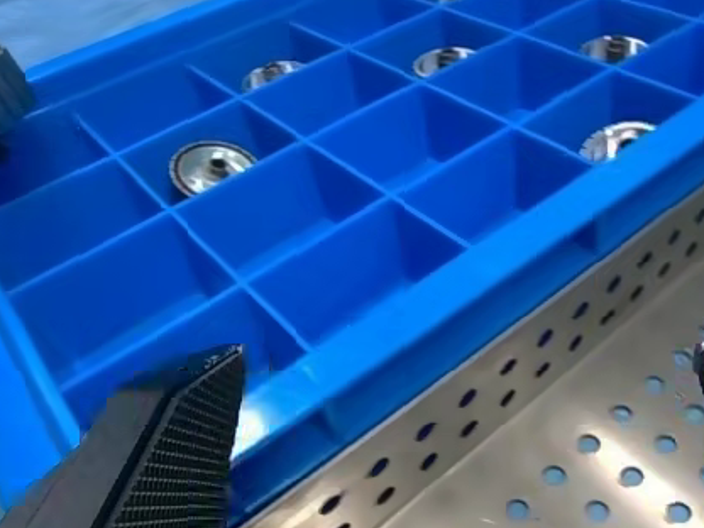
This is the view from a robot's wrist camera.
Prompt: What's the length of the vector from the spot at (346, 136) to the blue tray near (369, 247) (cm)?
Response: 6.1 cm

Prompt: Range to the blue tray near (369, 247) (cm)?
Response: 23.2 cm

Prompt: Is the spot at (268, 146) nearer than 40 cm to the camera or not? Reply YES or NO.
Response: YES

